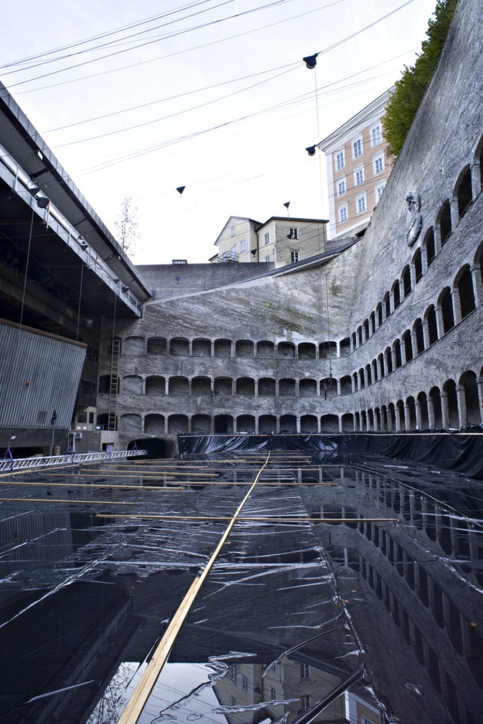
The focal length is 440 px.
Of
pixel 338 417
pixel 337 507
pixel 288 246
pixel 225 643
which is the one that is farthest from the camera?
pixel 288 246

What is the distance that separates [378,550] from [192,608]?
8.07ft

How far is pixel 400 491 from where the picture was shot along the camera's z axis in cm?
929

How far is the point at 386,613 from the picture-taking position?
3168 mm

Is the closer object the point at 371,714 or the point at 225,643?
the point at 371,714

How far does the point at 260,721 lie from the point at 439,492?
827 centimetres

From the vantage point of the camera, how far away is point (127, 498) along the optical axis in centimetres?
879

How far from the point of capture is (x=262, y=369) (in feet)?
117

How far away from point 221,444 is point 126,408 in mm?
9099

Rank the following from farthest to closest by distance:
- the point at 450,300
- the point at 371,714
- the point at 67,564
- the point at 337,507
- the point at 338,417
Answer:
the point at 338,417
the point at 450,300
the point at 337,507
the point at 67,564
the point at 371,714

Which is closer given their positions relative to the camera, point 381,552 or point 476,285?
point 381,552

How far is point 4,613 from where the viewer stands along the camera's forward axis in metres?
3.21

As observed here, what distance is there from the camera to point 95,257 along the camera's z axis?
80.7 ft

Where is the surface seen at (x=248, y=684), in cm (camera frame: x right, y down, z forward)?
(4, 168, 230)

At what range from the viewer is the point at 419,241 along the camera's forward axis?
69.2 ft

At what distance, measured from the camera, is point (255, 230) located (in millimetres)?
49000

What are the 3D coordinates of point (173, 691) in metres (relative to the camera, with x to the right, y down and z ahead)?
(-0.34, 1.66, 2.22)

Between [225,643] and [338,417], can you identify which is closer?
[225,643]

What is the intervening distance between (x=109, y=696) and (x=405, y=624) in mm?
1940

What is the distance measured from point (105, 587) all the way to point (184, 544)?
4.84 ft

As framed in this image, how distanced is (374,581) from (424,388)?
1828cm

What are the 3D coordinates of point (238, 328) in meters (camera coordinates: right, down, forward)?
(-0.26, -2.73, 36.06)

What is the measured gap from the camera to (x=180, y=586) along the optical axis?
3727mm
